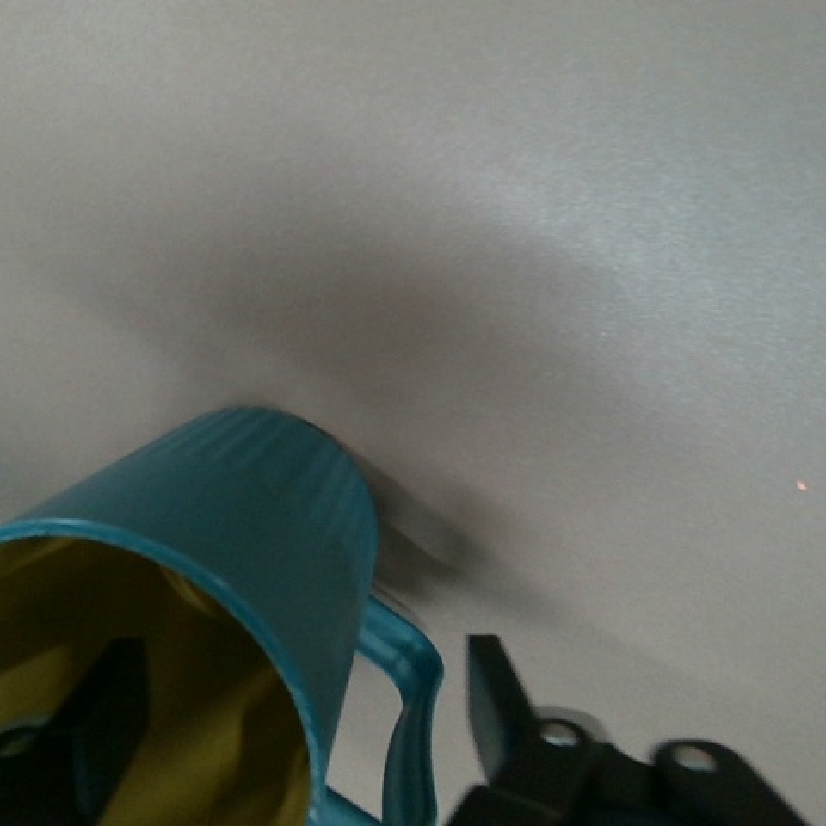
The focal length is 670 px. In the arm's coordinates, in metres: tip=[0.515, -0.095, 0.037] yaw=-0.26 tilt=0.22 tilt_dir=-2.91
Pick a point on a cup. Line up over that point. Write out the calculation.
Cup: pixel (167, 594)
Spot straight below the gripper: (339, 581)
Offset right in the picture ~ -0.049 m
Offset up in the picture ~ 0.000 m
Picture right, in the arm's axes = (cos(yaw), sin(yaw)) = (cos(-0.26), sin(-0.26)) = (0.966, -0.257)
Picture up, in the arm's axes = (-sin(yaw), cos(yaw)) = (0.257, 0.966)
Move = offset right * picture right + offset up * picture up = -0.049 * (0.966, -0.257) + 0.000 * (0.257, 0.966) = (-0.047, 0.013) m
Target = tip + move = (0.515, -0.095) + (-0.047, 0.013) = (0.468, -0.082) m
Distance to move = sqrt((-0.047)**2 + 0.013**2) = 0.049 m
Already lined up (within 0.02 m)? 0.049 >= 0.02, so no
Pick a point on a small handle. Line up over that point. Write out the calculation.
Small handle: pixel (406, 706)
Spot straight below the gripper: (339, 581)
Offset right in the picture ~ 0.022 m
Offset up in the picture ~ -0.033 m
Picture right, in the arm's axes = (cos(yaw), sin(yaw)) = (cos(-0.26), sin(-0.26)) = (0.966, -0.257)
Picture up, in the arm's axes = (-sin(yaw), cos(yaw)) = (0.257, 0.966)
Move = offset right * picture right + offset up * picture up = 0.022 * (0.966, -0.257) + (-0.033) * (0.257, 0.966) = (0.013, -0.038) m
Target = tip + move = (0.515, -0.095) + (0.013, -0.038) = (0.528, -0.133) m
Distance to move = sqrt(0.013**2 + (-0.038)**2) = 0.040 m
Already lined up (within 0.02 m)? 0.040 >= 0.02, so no
